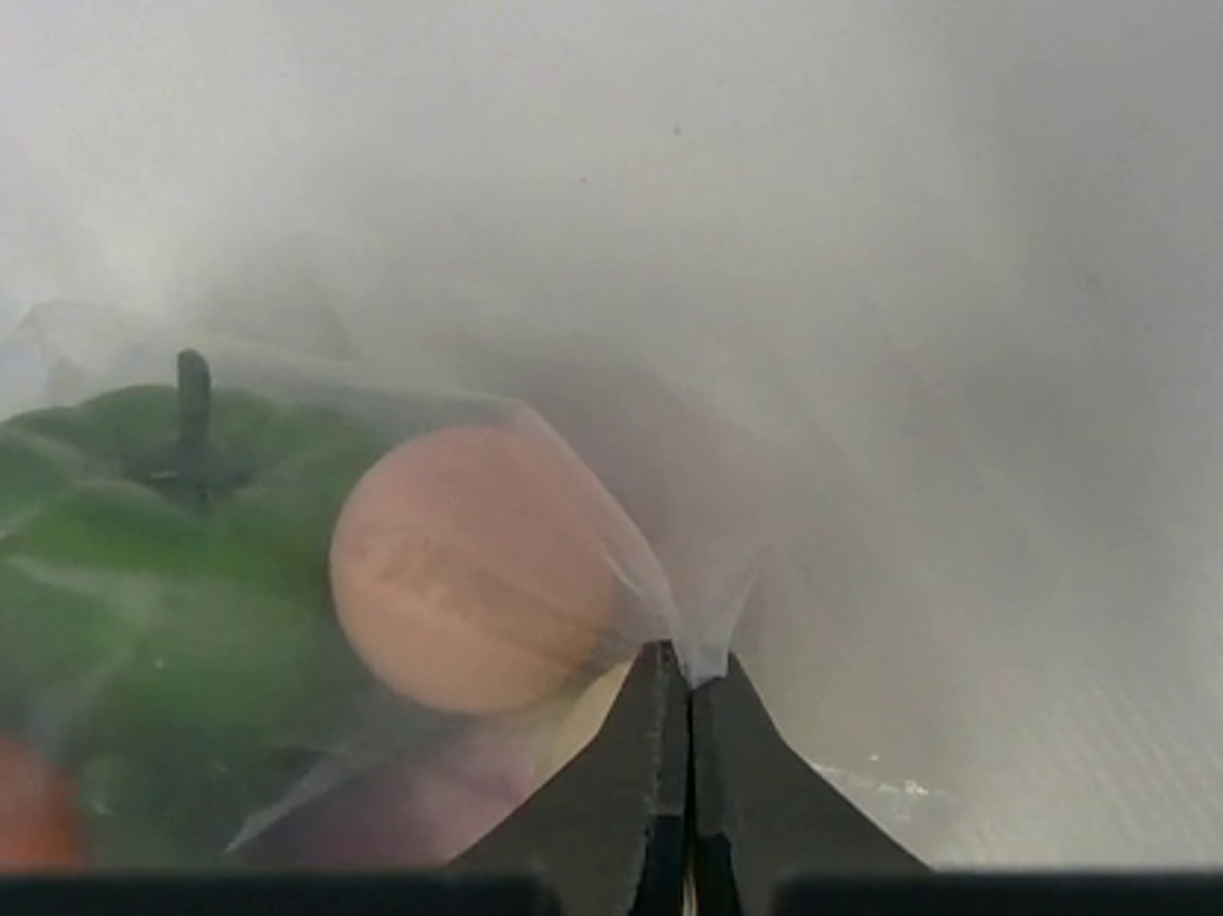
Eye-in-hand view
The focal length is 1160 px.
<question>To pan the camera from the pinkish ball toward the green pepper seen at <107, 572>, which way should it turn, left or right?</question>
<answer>left</answer>
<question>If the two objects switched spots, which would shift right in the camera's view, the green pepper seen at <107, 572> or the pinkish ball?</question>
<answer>the green pepper</answer>
